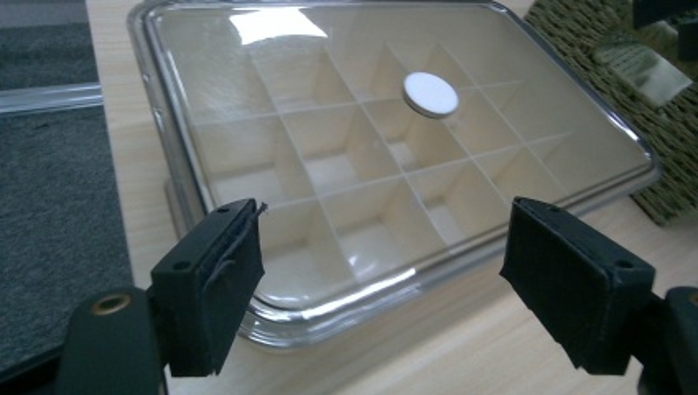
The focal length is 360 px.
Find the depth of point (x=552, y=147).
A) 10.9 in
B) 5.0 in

A

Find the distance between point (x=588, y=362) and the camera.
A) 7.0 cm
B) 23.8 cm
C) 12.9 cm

A

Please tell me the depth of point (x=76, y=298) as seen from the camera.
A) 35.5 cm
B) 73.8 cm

B

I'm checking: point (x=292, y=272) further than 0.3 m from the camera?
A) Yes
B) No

B

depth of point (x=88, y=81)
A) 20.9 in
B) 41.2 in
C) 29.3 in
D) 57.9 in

B

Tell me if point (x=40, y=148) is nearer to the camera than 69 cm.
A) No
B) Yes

A

